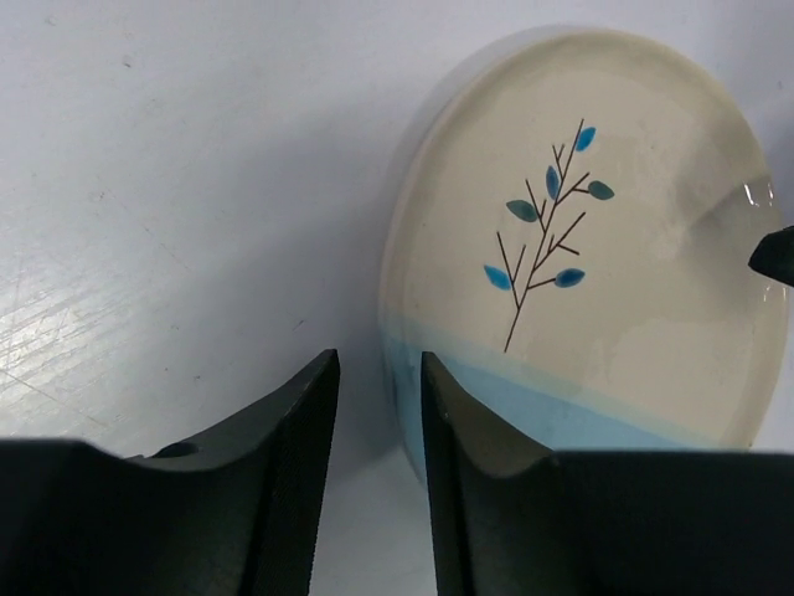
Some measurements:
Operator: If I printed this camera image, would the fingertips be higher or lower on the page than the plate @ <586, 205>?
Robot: lower
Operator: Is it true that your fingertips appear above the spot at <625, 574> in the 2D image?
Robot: yes
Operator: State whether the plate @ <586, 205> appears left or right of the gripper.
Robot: right
